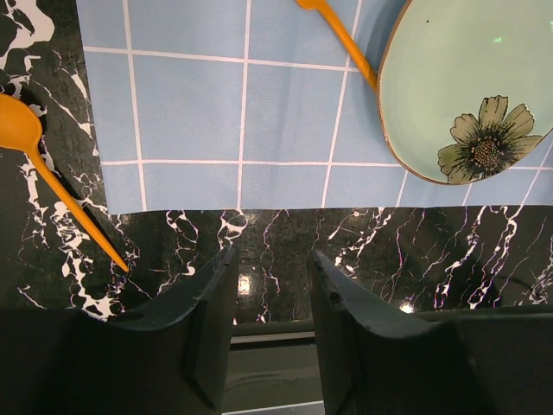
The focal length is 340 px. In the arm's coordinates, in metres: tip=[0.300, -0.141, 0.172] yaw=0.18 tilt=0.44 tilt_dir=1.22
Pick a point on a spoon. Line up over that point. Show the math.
Spoon: pixel (20, 124)
Going straight down, the gripper lands at: (232, 146)
Error right in the picture ≈ -0.150 m
Error up in the picture ≈ 0.027 m
Picture right, in the arm's axes = (cos(yaw), sin(yaw)) = (cos(0.18), sin(0.18)) = (0.984, 0.179)
Picture up, in the arm's axes = (-sin(yaw), cos(yaw)) = (-0.179, 0.984)
Move = error right × picture right + error up × picture up = -0.150 × (0.984, 0.179) + 0.027 × (-0.179, 0.984) = (-0.152, 0.000) m
Target = tip + move = (0.300, -0.141) + (-0.152, 0.000) = (0.148, -0.141) m
Distance to move = √((-0.152)² + 0.000²) = 0.152 m
Lined up to begin with (within 0.02 m)? 0.152 ≥ 0.02, so no
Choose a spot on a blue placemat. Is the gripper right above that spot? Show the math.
Blue placemat: pixel (233, 104)
Going straight down, the gripper lands at: (232, 146)
Error right in the picture ≈ 0.003 m
Error up in the picture ≈ 0.035 m
Picture right, in the arm's axes = (cos(yaw), sin(yaw)) = (cos(0.18), sin(0.18)) = (0.984, 0.179)
Picture up, in the arm's axes = (-sin(yaw), cos(yaw)) = (-0.179, 0.984)
Move = error right × picture right + error up × picture up = 0.003 × (0.984, 0.179) + 0.035 × (-0.179, 0.984) = (-0.003, 0.035) m
Target = tip + move = (0.300, -0.141) + (-0.003, 0.035) = (0.297, -0.106) m
Distance to move = √((-0.003)² + 0.035²) = 0.035 m
Lined up (within 0.02 m)? 0.035 ≥ 0.02, so no
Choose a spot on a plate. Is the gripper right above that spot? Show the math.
Plate: pixel (465, 79)
Going straight down, the gripper lands at: (232, 146)
Error right in the picture ≈ 0.205 m
Error up in the picture ≈ 0.052 m
Picture right, in the arm's axes = (cos(yaw), sin(yaw)) = (cos(0.18), sin(0.18)) = (0.984, 0.179)
Picture up, in the arm's axes = (-sin(yaw), cos(yaw)) = (-0.179, 0.984)
Move = error right × picture right + error up × picture up = 0.205 × (0.984, 0.179) + 0.052 × (-0.179, 0.984) = (0.192, 0.088) m
Target = tip + move = (0.300, -0.141) + (0.192, 0.088) = (0.492, -0.053) m
Distance to move = √(0.192² + 0.088²) = 0.211 m
Lined up (within 0.02 m)? 0.211 ≥ 0.02, so no
